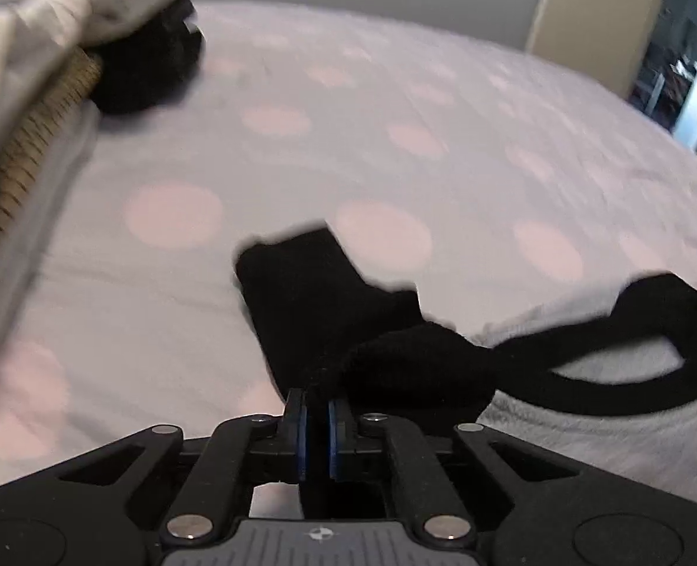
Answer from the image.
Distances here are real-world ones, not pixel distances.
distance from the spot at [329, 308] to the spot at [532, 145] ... 17.7in
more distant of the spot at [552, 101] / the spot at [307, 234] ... the spot at [552, 101]
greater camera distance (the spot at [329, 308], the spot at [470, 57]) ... the spot at [470, 57]
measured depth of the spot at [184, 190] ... 12.5in
